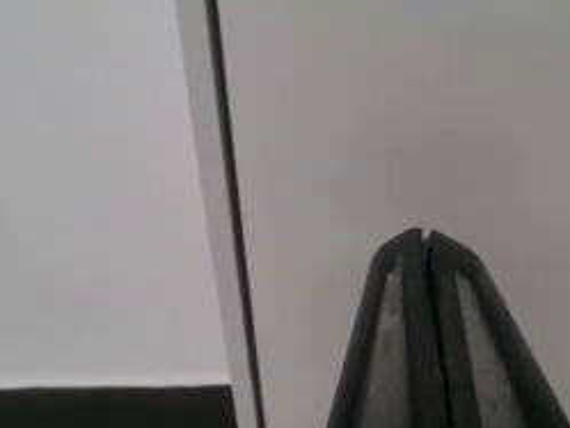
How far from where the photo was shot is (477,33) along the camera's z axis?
250mm

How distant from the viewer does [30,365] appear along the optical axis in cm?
79.6

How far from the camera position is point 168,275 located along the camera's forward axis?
0.723 meters

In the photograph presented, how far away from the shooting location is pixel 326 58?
256mm

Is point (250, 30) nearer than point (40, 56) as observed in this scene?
Yes

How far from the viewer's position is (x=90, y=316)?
2.484ft

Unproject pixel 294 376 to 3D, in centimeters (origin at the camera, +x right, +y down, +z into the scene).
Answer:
(0.4, 7.4, 33.4)

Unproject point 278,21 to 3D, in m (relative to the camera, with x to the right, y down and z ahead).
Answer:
(-0.001, -0.062, 0.251)

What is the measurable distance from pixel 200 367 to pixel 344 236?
0.534m

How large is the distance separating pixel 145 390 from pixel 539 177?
611mm

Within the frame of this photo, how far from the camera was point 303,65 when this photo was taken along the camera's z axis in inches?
10.15

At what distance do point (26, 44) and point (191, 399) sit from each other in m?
0.394

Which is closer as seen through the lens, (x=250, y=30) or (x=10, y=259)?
(x=250, y=30)

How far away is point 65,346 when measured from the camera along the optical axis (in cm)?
78.0

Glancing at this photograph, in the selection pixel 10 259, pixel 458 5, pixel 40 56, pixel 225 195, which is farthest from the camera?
pixel 10 259

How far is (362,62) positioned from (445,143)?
42mm

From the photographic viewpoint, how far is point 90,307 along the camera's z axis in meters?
0.749

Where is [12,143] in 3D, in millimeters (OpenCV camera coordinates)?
(-223, -56, 653)

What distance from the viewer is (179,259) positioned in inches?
28.03

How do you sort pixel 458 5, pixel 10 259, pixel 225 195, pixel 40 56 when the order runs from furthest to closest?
pixel 10 259, pixel 40 56, pixel 225 195, pixel 458 5

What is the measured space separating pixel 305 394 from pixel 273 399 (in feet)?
0.050

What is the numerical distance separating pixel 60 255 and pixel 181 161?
0.158 meters
